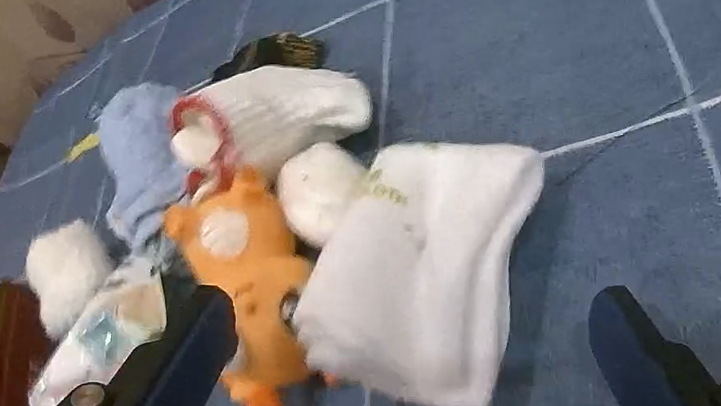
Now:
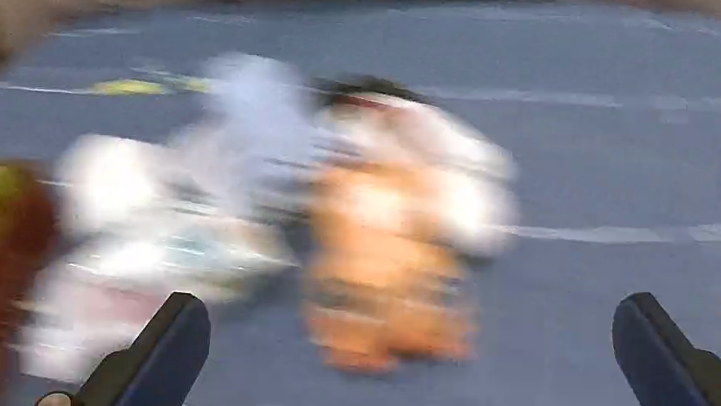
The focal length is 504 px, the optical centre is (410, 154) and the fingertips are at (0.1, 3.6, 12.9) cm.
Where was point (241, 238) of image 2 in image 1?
[135, 307]
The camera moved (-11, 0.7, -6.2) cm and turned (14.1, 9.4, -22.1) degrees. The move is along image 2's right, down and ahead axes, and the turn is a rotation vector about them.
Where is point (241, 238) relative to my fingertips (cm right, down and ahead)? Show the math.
Same point in image 1: (135, 307)
Lens distortion: too large to triangulate
Estimated depth ≈ 21.6 cm
Right of the camera ≈ -7.6 cm
Down from the camera ≈ 3.8 cm
From the fingertips = (right, down, depth) - fingertips = (-7.6, 3.8, 21.6) - (0.1, 3.6, 12.9) = (-7.7, 0.2, 8.7) cm
Would closing now pinch that exact spot? no
